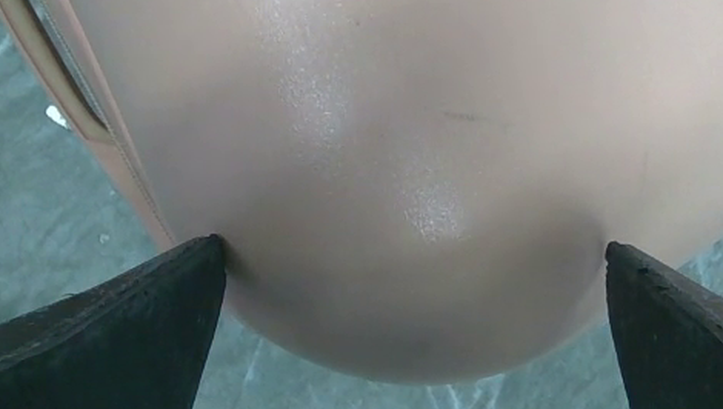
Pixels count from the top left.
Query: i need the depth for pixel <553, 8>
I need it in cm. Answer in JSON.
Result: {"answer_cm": 14.2}
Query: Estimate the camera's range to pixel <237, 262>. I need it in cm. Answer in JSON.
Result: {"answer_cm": 15.7}
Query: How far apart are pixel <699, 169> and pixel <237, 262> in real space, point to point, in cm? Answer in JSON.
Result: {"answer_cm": 11.5}
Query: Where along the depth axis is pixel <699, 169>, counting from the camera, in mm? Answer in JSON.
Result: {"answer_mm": 158}
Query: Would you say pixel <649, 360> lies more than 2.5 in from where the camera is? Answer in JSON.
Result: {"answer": true}
